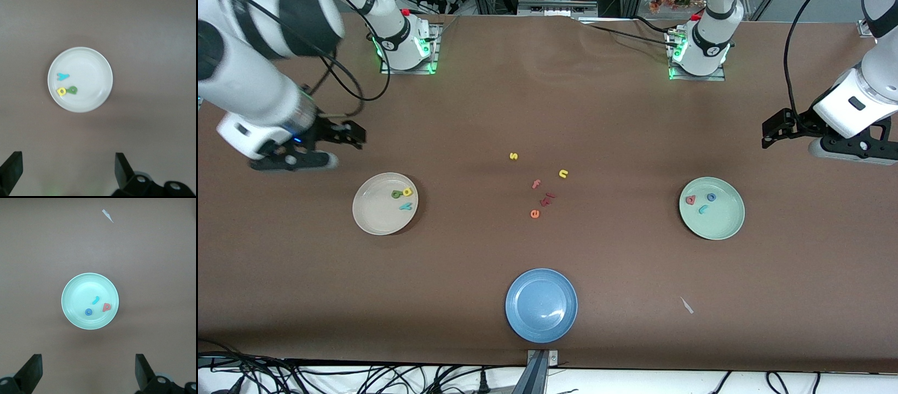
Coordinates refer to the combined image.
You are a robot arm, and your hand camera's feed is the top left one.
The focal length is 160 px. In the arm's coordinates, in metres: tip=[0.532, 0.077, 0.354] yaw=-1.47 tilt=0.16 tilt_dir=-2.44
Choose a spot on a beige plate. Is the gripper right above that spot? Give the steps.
Beige plate: pixel (91, 78)
Going straight down, the gripper lands at: (66, 91)
Offset right in the picture ≈ 0.080 m
Offset up in the picture ≈ 0.039 m
Picture right, in the arm's axes = (cos(yaw), sin(yaw)) = (cos(-1.47), sin(-1.47)) = (0.101, -0.995)
Picture up, in the arm's axes = (-sin(yaw), cos(yaw)) = (0.995, 0.101)
Move = offset right × picture right + offset up × picture up = 0.080 × (0.101, -0.995) + 0.039 × (0.995, 0.101) = (0.047, -0.076) m
New position = tip + move = (0.532, 0.077) + (0.047, -0.076) = (0.579, 0.001) m
Length of the move = √(0.047² + (-0.076)²) = 0.089 m
Lined up (within 0.02 m)? 0.089 ≥ 0.02, so no
